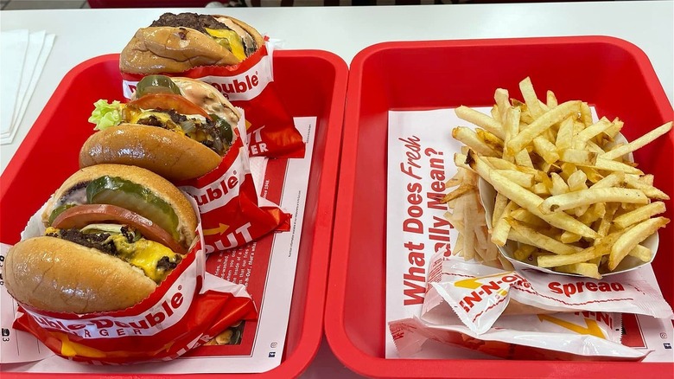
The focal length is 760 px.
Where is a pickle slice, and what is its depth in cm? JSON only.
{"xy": [133, 201], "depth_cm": 41.2}
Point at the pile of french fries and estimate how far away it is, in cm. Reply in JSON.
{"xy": [556, 185], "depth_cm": 40.8}
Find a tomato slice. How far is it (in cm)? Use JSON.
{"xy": [114, 216], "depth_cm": 40.4}
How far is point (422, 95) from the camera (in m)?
0.566
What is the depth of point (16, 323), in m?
0.433
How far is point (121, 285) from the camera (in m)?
0.381
